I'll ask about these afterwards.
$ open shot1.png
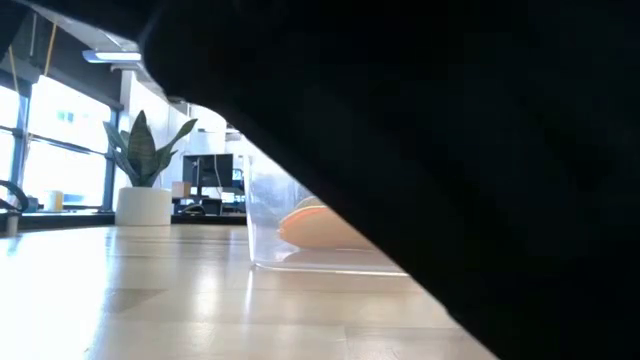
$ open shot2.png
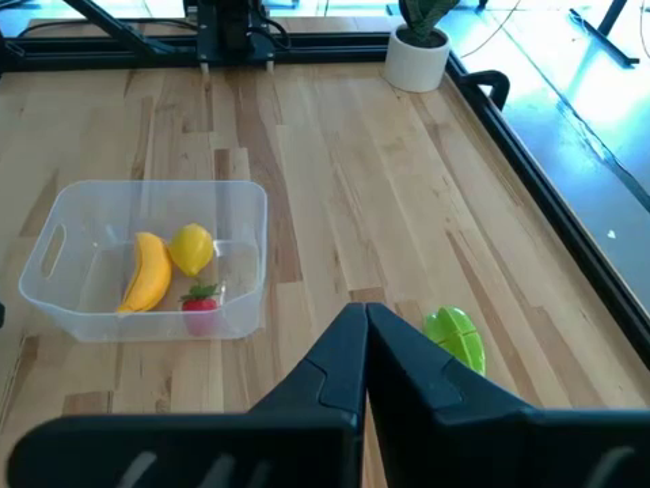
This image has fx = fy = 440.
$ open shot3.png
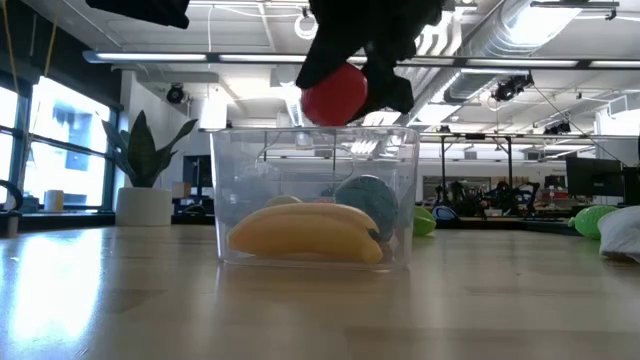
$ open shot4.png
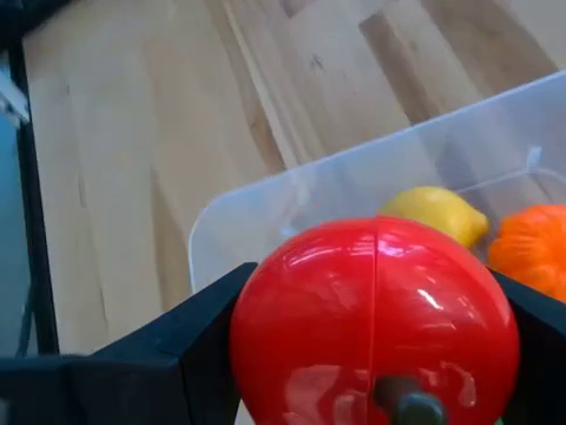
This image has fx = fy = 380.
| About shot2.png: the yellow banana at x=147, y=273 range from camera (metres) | 0.422 |
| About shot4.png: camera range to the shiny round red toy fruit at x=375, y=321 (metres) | 0.066 |
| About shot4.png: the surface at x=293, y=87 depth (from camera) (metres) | 0.280 |
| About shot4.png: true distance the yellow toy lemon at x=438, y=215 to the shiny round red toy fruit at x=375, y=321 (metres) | 0.126 |
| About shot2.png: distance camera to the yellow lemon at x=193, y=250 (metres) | 0.439 |
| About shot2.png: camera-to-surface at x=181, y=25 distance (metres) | 0.779 |
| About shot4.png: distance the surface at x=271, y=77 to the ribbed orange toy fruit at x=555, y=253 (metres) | 0.223 |
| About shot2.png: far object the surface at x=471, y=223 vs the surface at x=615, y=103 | surface at x=615, y=103 |
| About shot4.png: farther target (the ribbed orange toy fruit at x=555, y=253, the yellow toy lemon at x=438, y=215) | yellow toy lemon |
